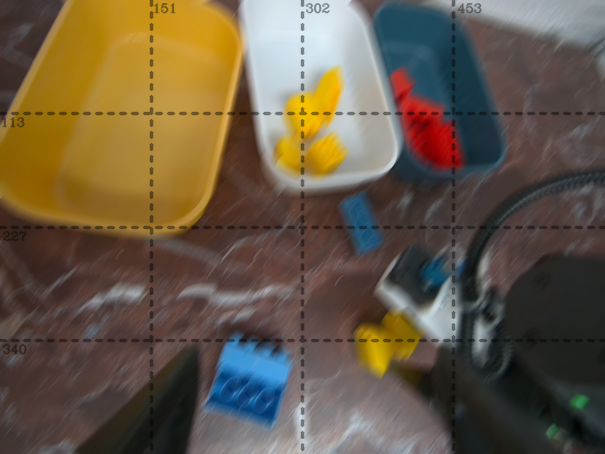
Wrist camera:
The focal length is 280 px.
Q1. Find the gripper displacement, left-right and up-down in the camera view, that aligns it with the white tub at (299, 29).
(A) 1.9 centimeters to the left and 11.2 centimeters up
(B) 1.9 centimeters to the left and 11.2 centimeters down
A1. (A) 1.9 centimeters to the left and 11.2 centimeters up

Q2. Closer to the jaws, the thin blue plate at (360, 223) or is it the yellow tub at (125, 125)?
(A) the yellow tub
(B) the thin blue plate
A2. (B) the thin blue plate

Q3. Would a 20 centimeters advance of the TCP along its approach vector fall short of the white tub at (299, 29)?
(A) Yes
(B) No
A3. (A) Yes

